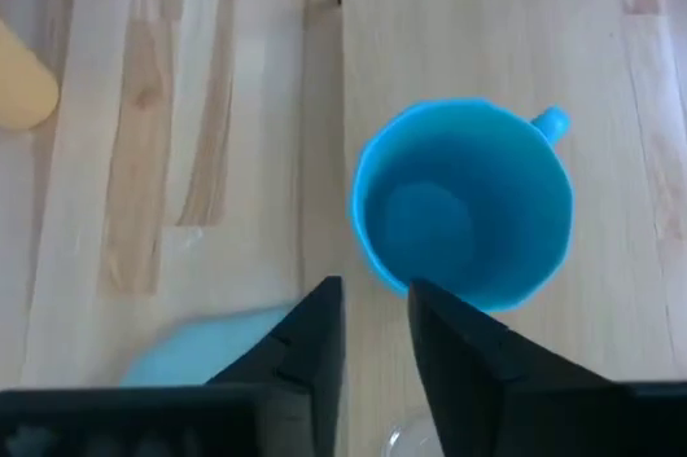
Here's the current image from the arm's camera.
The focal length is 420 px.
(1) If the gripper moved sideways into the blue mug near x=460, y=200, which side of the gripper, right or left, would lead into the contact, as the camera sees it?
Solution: right
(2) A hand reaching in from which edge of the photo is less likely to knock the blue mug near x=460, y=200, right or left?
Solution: left
